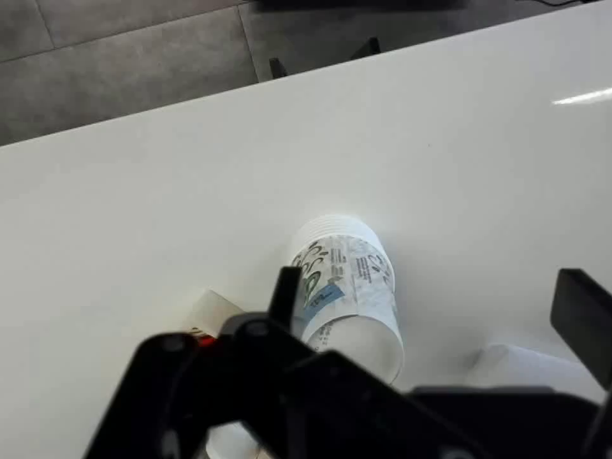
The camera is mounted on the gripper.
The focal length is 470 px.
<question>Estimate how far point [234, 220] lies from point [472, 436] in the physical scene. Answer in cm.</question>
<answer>36 centimetres</answer>
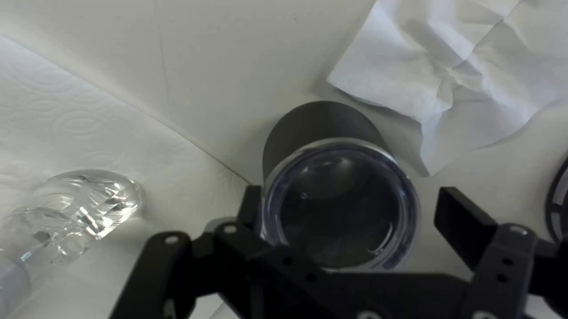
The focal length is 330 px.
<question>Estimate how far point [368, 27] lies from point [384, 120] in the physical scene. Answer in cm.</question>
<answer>8 centimetres</answer>
